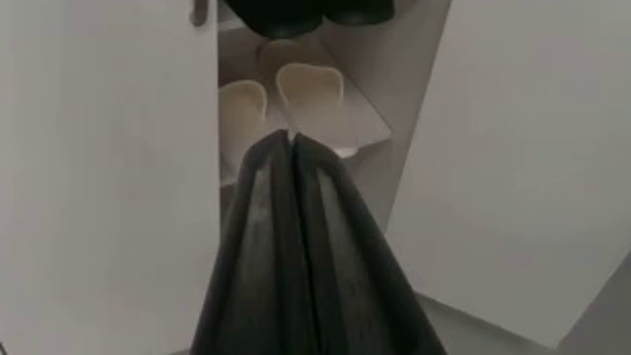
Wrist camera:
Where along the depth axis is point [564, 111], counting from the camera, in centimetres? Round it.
75 centimetres
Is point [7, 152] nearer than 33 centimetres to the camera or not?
no
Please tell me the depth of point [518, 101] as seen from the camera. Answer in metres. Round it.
0.76 metres
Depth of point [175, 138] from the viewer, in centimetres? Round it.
64 centimetres
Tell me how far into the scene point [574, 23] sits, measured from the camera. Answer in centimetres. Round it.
68 centimetres
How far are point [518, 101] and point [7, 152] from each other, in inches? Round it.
21 inches
